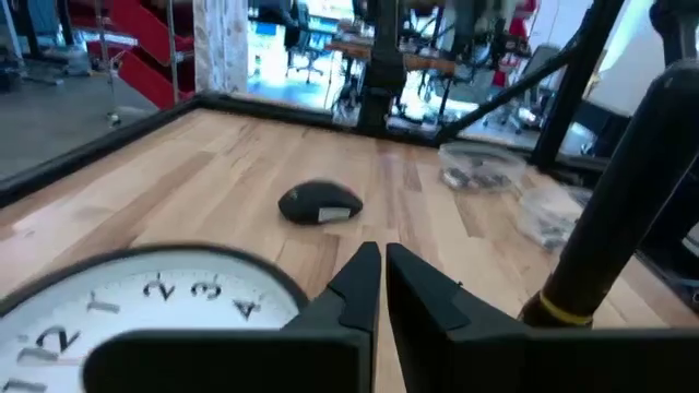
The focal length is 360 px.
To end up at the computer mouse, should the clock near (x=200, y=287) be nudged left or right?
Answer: right
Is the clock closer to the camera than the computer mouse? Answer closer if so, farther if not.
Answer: closer
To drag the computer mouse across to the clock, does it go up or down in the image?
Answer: down
